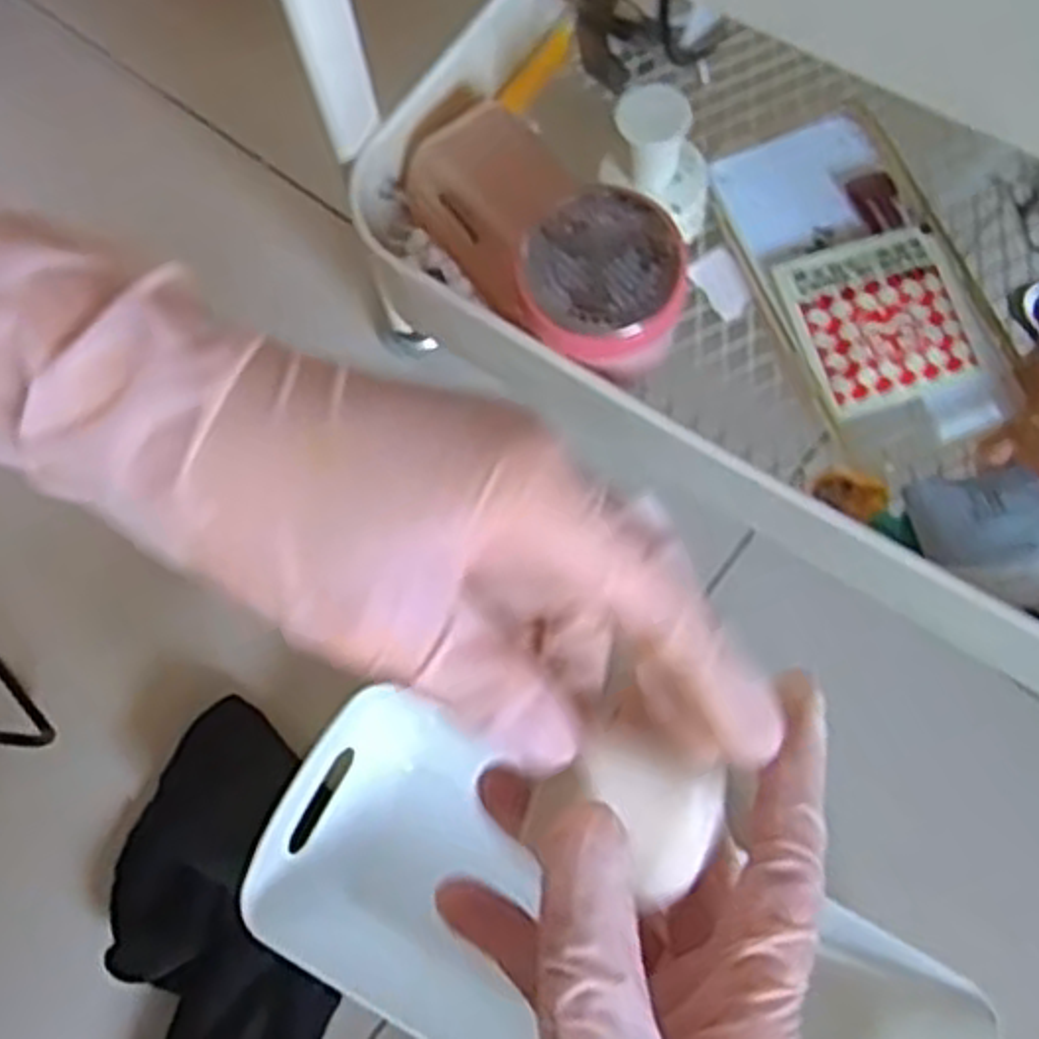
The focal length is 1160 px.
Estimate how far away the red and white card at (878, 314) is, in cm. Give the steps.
Edge pixels: (796, 349), (965, 294)
True span ≈ 6.6 cm
Span in the image = sqrt((965 - 796)^2 + (349 - 294)^2) = 178 px
Distance = focal length * true span / span in the image = 1160 * 6.6 / 178 = 43.0 cm
